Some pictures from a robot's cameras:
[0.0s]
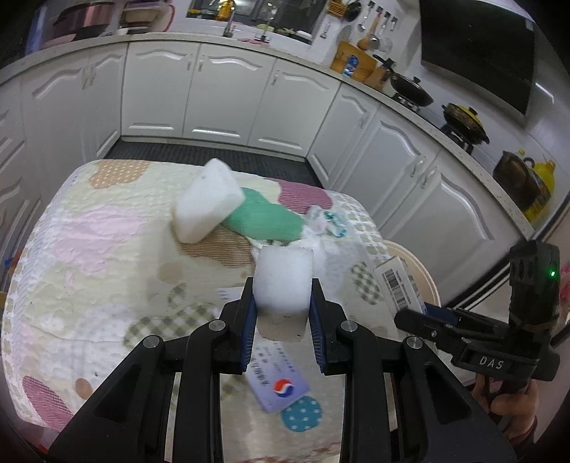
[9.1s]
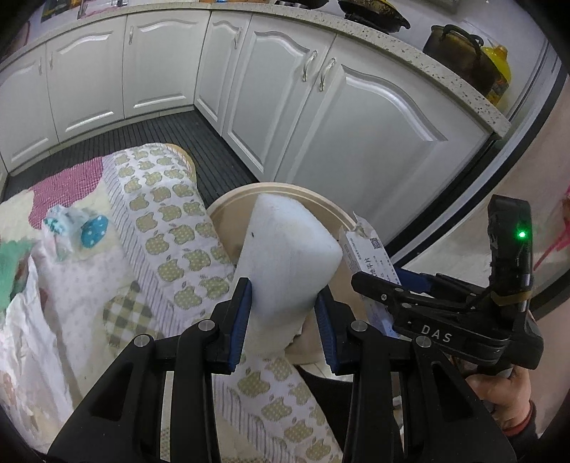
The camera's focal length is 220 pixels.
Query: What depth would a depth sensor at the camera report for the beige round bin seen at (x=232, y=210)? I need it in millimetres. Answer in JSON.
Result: {"result_mm": 319}
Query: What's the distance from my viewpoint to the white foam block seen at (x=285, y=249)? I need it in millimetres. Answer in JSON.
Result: {"result_mm": 92}
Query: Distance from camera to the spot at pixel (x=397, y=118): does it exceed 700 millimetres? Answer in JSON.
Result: {"result": false}
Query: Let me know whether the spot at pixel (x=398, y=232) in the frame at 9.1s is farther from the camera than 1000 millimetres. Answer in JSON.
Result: {"result": false}
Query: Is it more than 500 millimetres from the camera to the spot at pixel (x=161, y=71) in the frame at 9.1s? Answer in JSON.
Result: {"result": true}
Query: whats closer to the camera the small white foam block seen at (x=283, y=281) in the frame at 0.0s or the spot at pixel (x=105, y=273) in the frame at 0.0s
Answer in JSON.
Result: {"result": "small white foam block seen at (x=283, y=281) in the frame at 0.0s"}
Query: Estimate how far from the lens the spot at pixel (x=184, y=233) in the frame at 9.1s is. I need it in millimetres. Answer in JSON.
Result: {"result_mm": 174}
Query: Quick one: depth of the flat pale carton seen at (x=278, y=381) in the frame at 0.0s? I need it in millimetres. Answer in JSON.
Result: {"result_mm": 160}
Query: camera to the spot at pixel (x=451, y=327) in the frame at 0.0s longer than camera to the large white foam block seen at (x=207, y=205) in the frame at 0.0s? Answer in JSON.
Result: {"result": false}
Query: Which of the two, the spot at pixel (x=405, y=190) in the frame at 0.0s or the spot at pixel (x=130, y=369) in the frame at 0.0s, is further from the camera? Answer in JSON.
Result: {"result": "spot at pixel (x=405, y=190) in the frame at 0.0s"}
